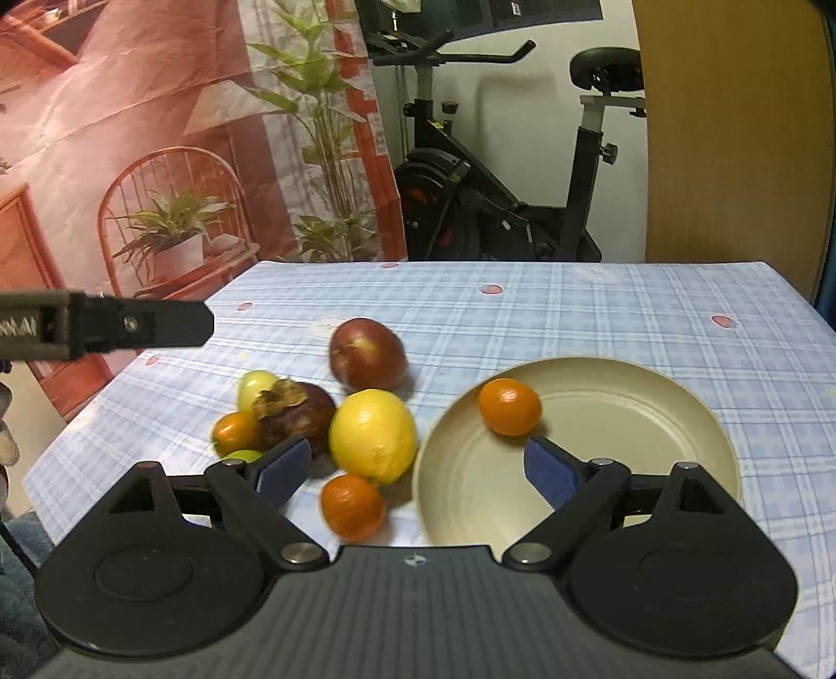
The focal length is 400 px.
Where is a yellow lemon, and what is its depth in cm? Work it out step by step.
Position in the image: (372, 436)
Edge pixels: (334, 415), (416, 455)
Size in pixels = √((416 − 334)² + (455 − 415)²) = 91 px
Real size ≈ 5.3 cm
Depth = focal length × real size / size in pixels = 400 × 5.3 / 91 = 23.3 cm
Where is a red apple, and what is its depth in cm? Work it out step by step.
Position in the image: (367, 354)
Edge pixels: (328, 355), (405, 354)
Size in pixels = √((405 − 328)² + (355 − 354)²) = 77 px
Real size ≈ 6.0 cm
Depth = focal length × real size / size in pixels = 400 × 6.0 / 77 = 31.2 cm
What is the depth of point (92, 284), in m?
0.671
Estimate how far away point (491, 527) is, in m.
0.194
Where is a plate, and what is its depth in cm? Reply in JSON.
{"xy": [653, 376], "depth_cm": 23.3}
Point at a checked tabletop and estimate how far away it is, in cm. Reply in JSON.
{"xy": [575, 314], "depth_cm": 36.0}
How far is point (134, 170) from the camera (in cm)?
65.5
